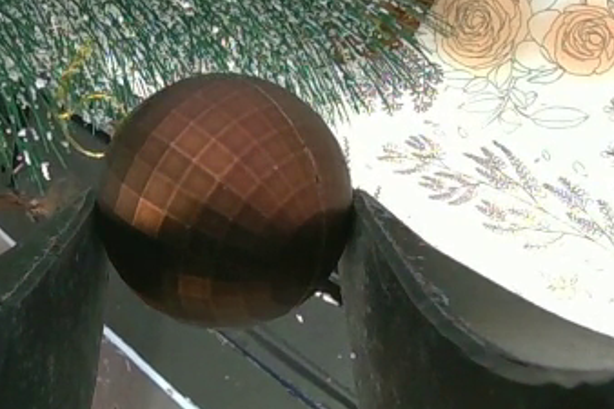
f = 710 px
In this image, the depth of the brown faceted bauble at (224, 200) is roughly 0.119m.
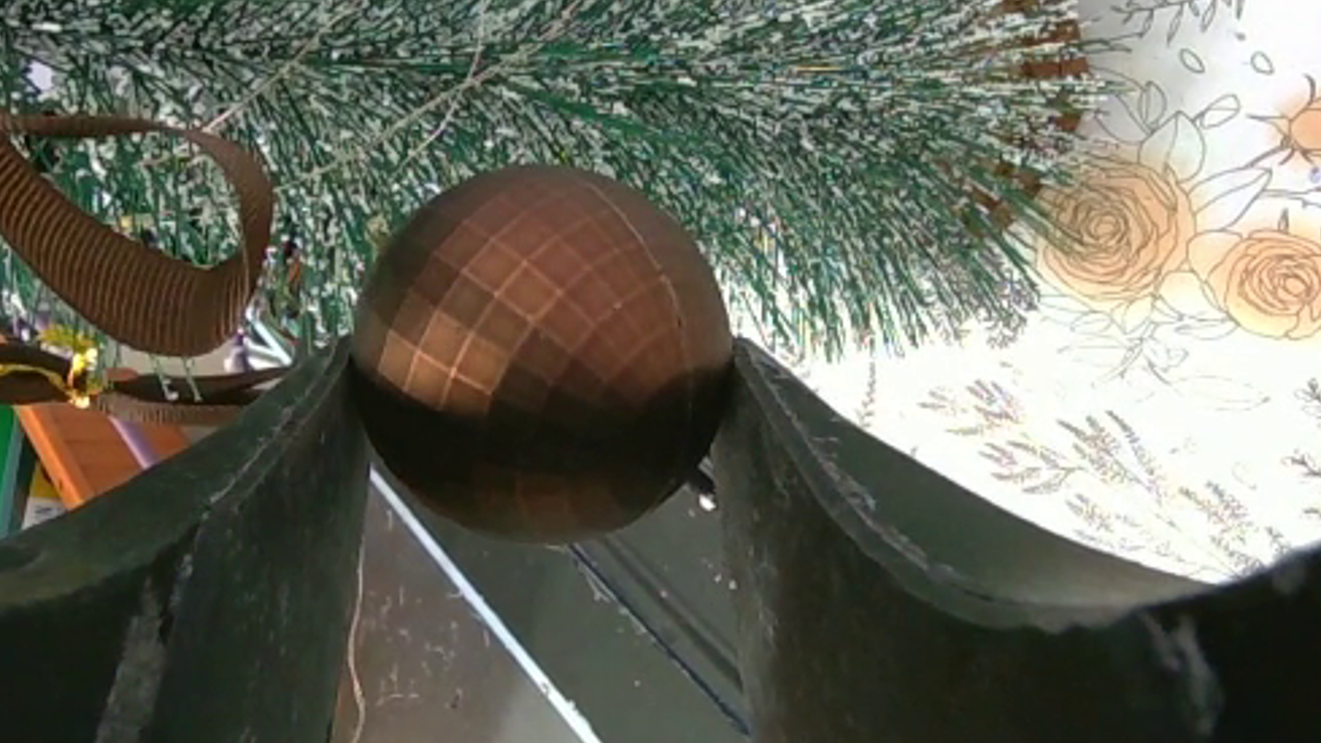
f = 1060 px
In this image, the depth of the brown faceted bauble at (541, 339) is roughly 0.122m.
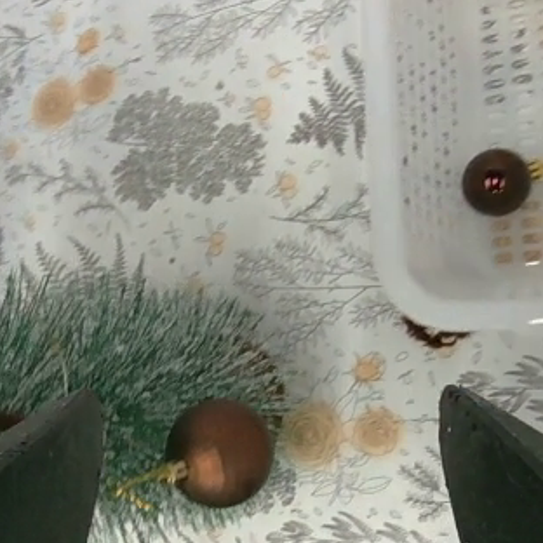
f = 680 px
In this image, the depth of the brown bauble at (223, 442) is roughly 0.284m.
